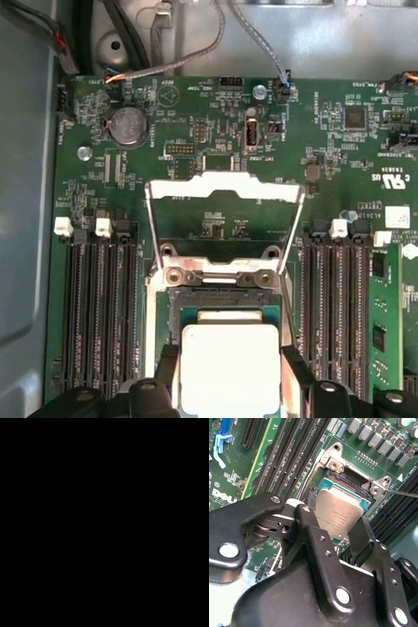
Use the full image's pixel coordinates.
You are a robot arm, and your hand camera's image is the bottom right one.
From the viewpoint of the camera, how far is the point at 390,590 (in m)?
0.076

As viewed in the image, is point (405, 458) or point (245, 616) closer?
point (245, 616)

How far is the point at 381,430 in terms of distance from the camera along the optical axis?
0.445 feet

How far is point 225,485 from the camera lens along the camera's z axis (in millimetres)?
172

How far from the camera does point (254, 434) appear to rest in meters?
0.140

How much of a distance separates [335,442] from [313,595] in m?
0.126

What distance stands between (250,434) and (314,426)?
1.99 inches

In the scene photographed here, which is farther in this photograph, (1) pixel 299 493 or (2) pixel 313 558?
(1) pixel 299 493

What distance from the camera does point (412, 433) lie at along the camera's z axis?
0.133 meters

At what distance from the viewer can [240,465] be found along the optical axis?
6.32 inches

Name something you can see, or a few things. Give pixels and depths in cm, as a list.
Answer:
- cpu [337, 514]: 14.7 cm

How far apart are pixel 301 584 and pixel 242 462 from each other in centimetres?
13.6

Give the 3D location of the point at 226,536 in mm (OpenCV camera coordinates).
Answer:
(-33, 5, 66)

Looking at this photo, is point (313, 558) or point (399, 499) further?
point (399, 499)

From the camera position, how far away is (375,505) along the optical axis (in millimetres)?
173

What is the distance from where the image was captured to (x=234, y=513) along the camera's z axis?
0.079 meters

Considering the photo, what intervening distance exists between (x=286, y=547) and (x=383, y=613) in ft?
0.211

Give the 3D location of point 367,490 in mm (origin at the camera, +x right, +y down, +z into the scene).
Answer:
(52, -31, 164)
